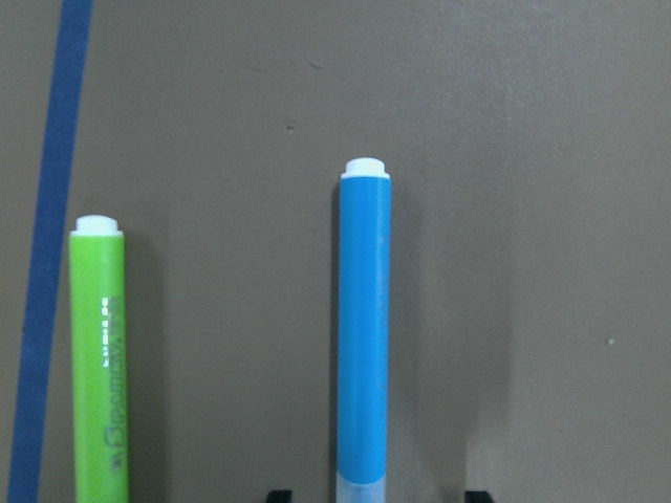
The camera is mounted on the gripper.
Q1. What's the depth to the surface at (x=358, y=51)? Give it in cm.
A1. About 15.7 centimetres from the camera.

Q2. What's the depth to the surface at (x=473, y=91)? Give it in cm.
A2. About 15.7 centimetres from the camera.

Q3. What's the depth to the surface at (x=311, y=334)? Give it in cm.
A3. About 15.8 centimetres from the camera.

